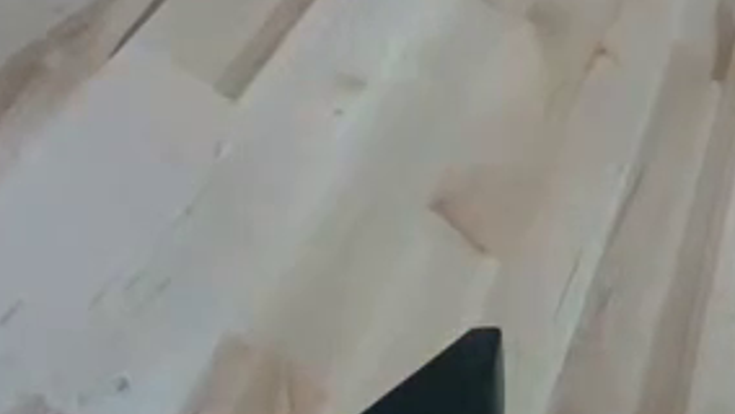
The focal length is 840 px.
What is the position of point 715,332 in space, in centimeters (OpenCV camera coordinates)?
(18.5, 6.7, 42.0)

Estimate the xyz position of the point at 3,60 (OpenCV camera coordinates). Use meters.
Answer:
(-0.121, -0.050, 0.320)

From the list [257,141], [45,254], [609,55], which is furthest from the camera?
[609,55]

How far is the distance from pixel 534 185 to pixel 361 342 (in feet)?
0.41

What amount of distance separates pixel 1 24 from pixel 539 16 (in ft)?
0.82

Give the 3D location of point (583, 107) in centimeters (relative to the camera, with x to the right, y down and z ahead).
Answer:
(11.5, -5.3, 43.5)

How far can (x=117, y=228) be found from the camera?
314 mm

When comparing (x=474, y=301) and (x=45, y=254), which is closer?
(x=45, y=254)

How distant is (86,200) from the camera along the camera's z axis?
1.028ft

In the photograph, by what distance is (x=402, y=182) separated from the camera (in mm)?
369

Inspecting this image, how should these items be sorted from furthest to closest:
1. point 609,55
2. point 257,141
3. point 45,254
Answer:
point 609,55 → point 257,141 → point 45,254

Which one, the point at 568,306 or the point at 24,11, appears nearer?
the point at 24,11

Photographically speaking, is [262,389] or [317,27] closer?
[262,389]

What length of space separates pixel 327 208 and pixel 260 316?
5.3 cm

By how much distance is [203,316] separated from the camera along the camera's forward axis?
12.40 inches

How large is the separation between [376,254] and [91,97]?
119 millimetres

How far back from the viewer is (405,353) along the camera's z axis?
34.1 centimetres

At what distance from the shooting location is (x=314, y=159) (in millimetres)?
356

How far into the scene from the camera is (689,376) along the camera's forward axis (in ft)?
1.32

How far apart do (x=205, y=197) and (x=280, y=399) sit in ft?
0.26

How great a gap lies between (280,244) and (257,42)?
0.288ft

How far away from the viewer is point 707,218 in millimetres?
451

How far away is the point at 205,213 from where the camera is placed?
32.9 centimetres
